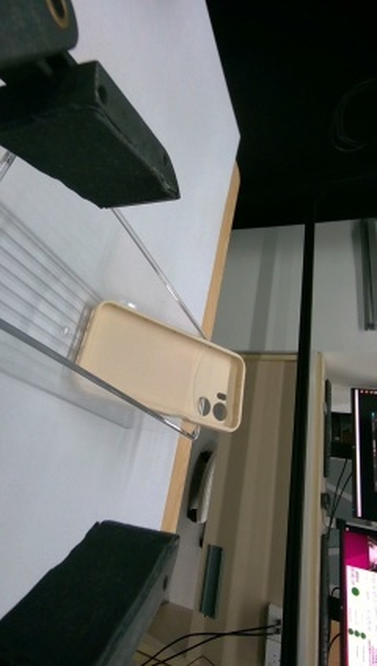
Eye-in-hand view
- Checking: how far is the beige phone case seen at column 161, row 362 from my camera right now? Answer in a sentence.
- The beige phone case seen at column 161, row 362 has a depth from the camera of 30.8 cm.
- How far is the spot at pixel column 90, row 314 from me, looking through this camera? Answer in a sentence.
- The camera sees the spot at pixel column 90, row 314 at a depth of 28.4 cm.
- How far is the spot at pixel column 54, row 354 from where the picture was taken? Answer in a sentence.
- Measured from the camera, the spot at pixel column 54, row 354 is 15.7 cm away.
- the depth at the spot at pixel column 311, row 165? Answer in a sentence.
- The spot at pixel column 311, row 165 sits 155.1 cm from the camera.
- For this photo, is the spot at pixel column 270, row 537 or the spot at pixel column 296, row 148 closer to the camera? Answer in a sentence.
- Of the spot at pixel column 270, row 537 and the spot at pixel column 296, row 148, the shallower in depth is the spot at pixel column 270, row 537.
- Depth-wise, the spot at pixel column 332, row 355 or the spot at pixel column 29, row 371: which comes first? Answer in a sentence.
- Of the spot at pixel column 332, row 355 and the spot at pixel column 29, row 371, the camera is closer to the spot at pixel column 29, row 371.
